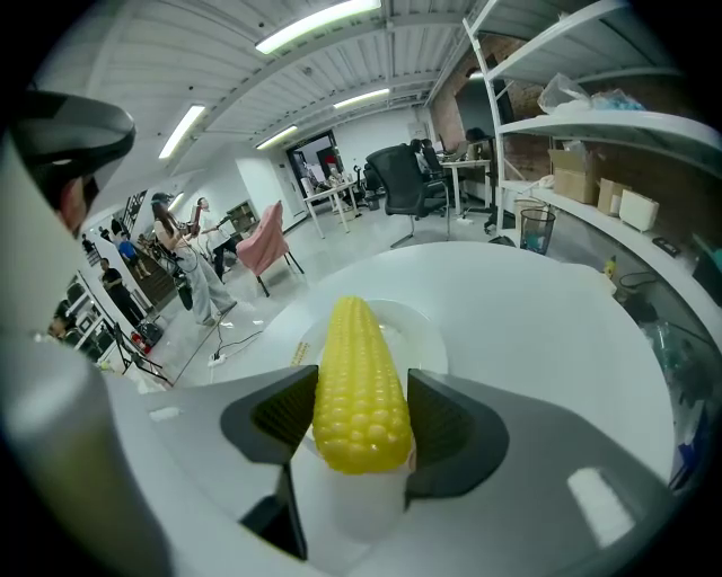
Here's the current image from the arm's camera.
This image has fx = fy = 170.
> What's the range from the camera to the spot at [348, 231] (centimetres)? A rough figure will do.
268 cm
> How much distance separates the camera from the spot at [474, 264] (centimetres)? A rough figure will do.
23 cm
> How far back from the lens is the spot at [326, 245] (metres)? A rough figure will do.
2.47 m
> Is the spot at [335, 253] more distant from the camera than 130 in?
no
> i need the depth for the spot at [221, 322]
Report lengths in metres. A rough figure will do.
1.53 m
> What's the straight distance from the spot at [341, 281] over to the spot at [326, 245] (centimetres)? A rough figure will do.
231 cm
